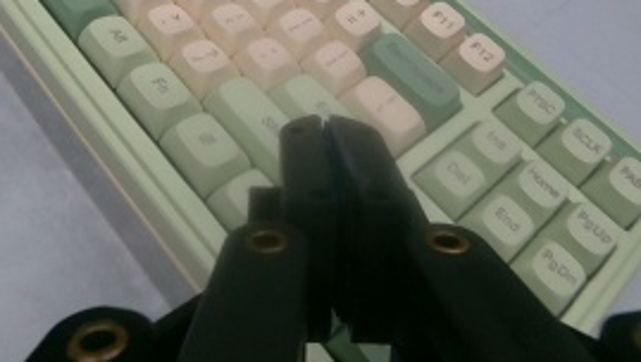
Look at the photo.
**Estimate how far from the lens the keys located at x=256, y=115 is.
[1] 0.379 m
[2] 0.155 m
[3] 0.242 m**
2

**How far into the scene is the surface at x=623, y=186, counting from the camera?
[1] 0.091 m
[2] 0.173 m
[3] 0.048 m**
2

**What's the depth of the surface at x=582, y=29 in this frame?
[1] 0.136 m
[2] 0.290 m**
2

